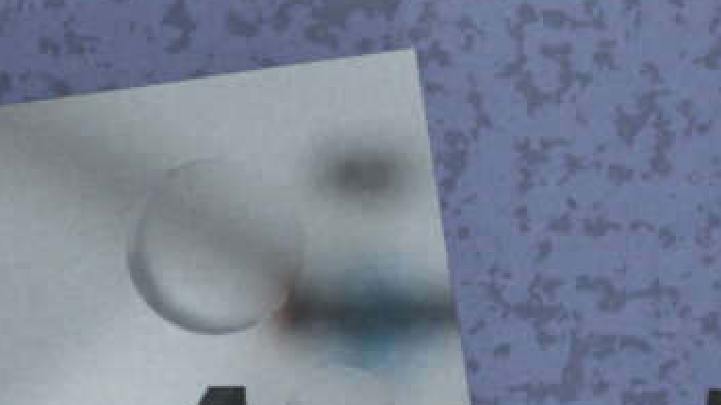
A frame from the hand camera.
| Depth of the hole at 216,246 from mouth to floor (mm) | 8 |
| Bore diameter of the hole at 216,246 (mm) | 51 |
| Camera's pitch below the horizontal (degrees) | 87 |
